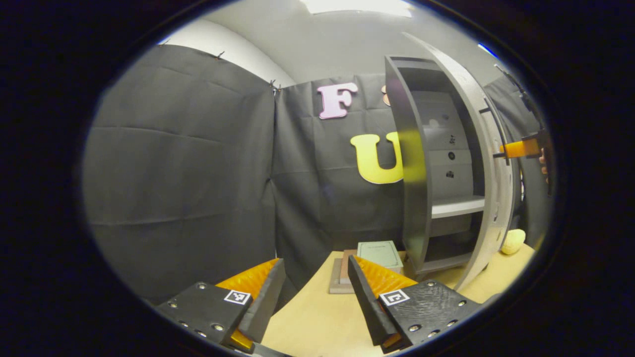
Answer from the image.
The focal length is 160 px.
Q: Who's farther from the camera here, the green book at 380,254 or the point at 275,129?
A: the point at 275,129
